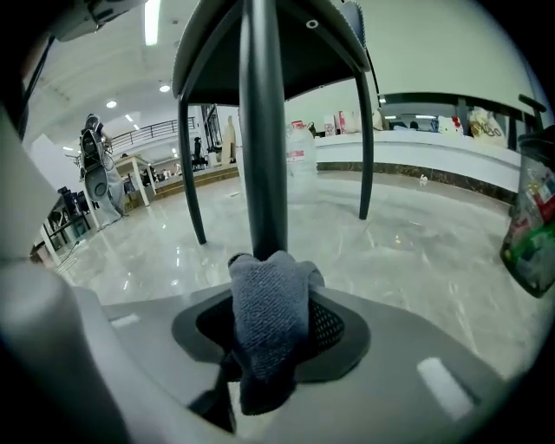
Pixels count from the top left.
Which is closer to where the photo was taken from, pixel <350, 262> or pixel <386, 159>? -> pixel <350, 262>
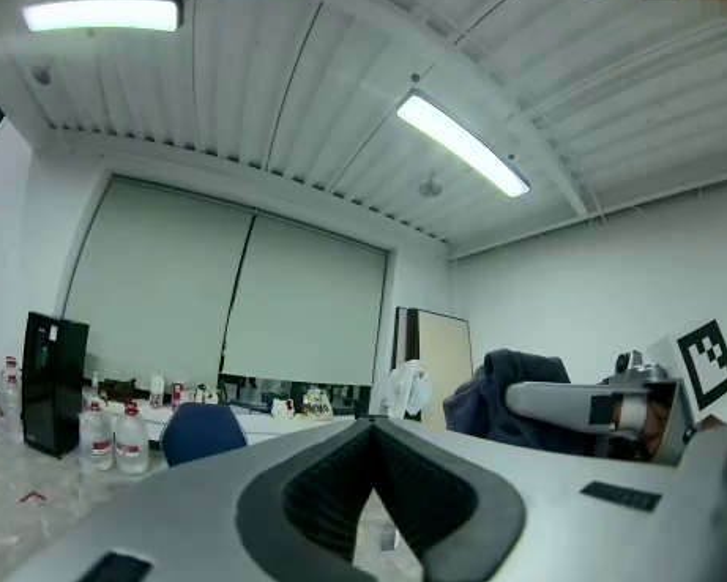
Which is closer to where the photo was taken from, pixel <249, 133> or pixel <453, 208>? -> pixel <249, 133>
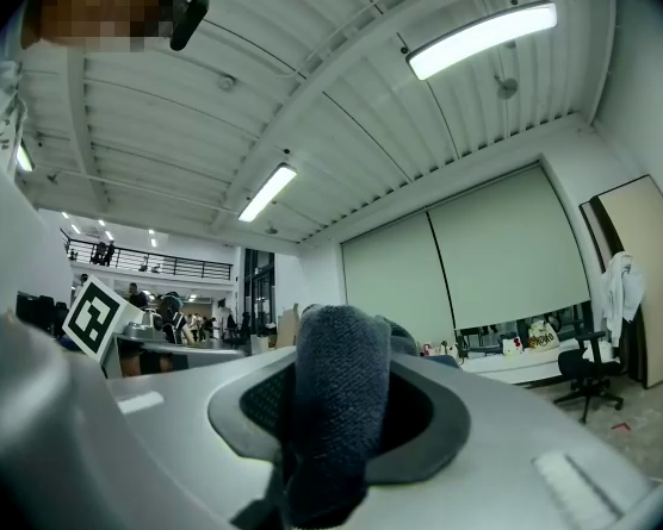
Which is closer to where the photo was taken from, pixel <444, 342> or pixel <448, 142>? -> pixel <448, 142>
